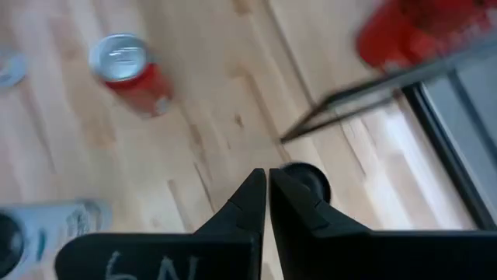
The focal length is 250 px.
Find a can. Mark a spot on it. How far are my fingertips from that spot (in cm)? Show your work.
Where the fingertips would meet: pixel (271, 180), depth ≈ 10.9 cm
Can: pixel (123, 65), depth ≈ 24.9 cm
Ahead = object depth - fingertip depth = 24.9 - 10.9 = 14.0 cm
Right of the fingertips ≈ -13.3 cm
Down from the fingertips ≈ -8.9 cm
Total distance = √(ahead² + right² + down²) = √(14.0² + (-13.3)² + (-8.9)²) = 21.3 cm
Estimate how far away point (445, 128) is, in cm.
40.2
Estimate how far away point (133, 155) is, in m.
0.353
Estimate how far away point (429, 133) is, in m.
0.402
